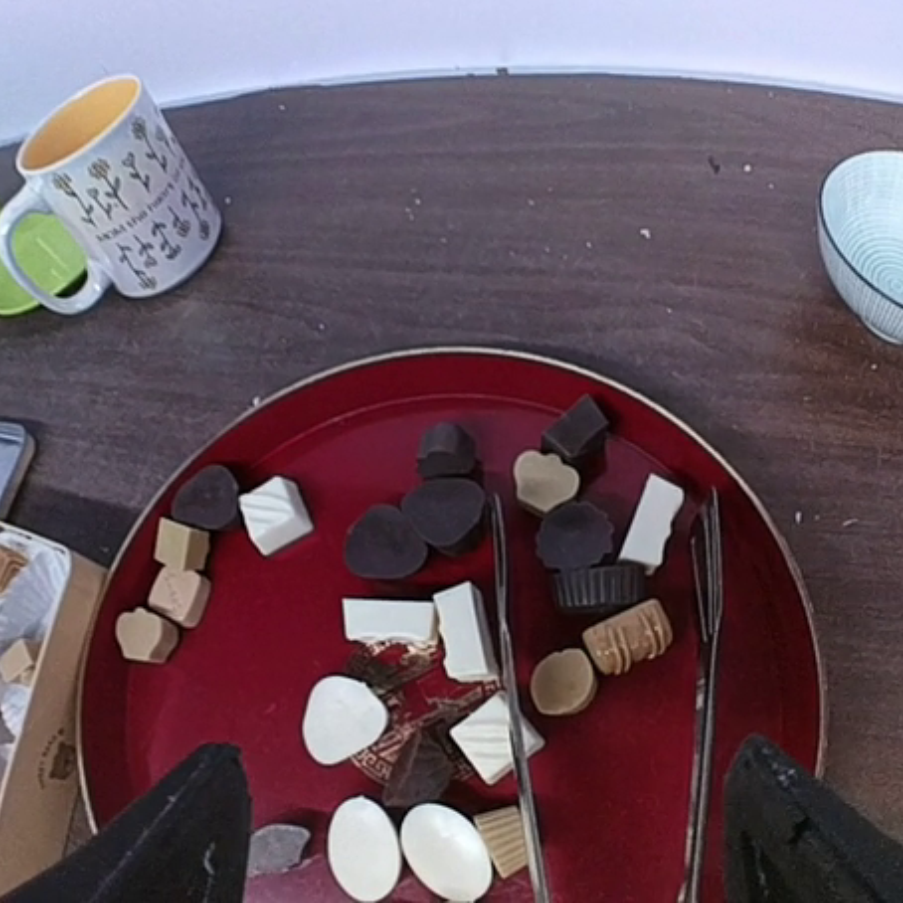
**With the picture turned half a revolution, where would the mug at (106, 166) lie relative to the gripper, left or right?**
right

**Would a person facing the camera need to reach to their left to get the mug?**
no

